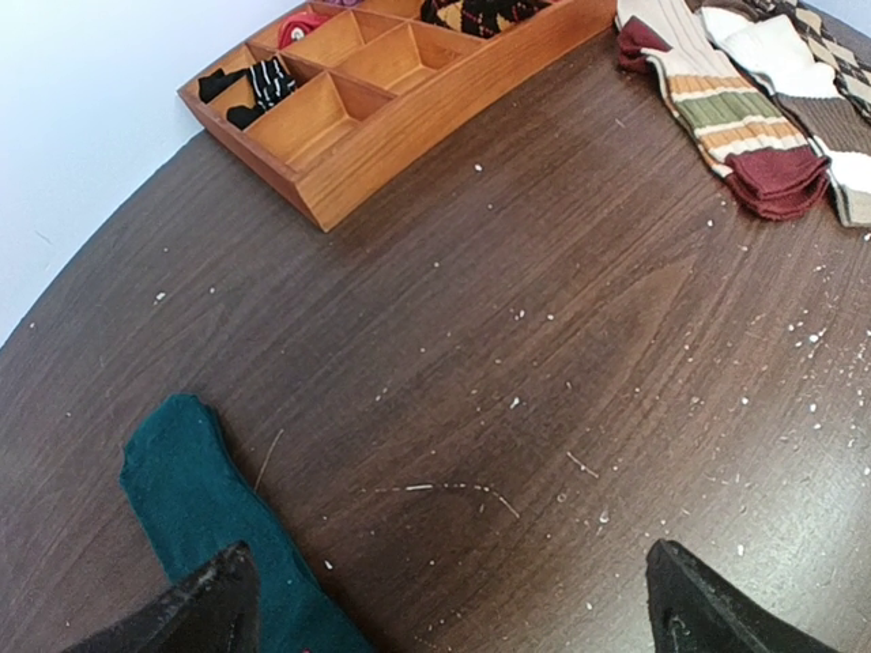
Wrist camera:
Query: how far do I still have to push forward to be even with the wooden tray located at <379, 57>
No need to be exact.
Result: 32 cm
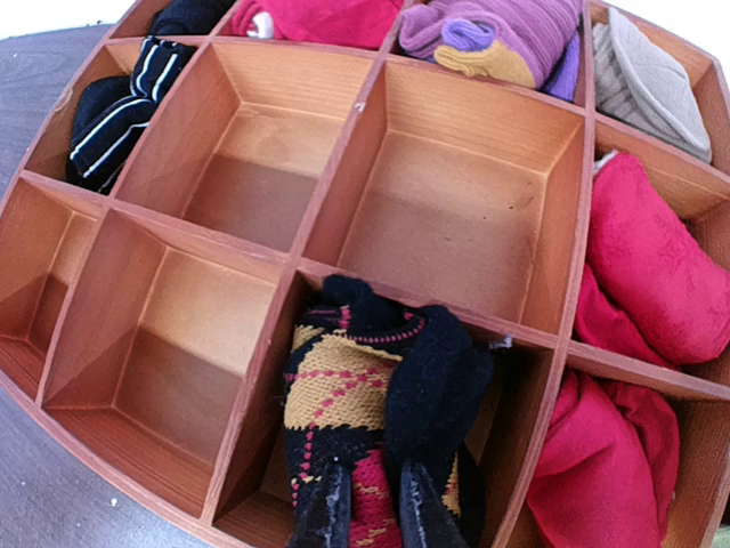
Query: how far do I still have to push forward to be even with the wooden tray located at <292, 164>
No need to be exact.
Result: 12 cm
